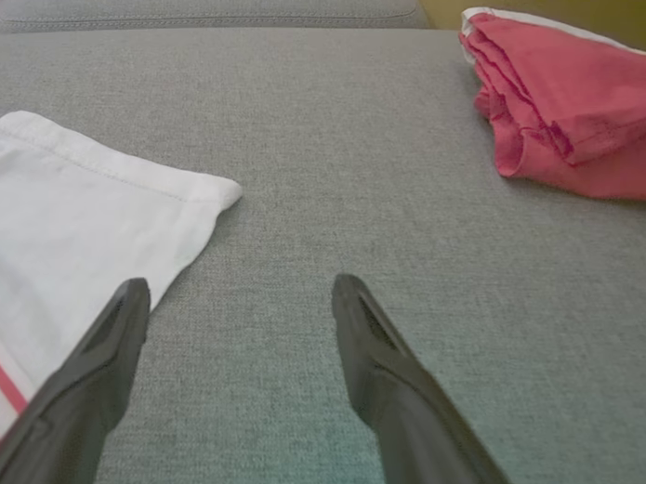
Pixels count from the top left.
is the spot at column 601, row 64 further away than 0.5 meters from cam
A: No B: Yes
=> A
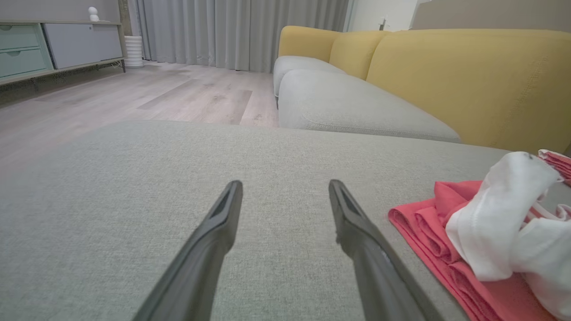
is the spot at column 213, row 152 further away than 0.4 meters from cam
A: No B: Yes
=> A
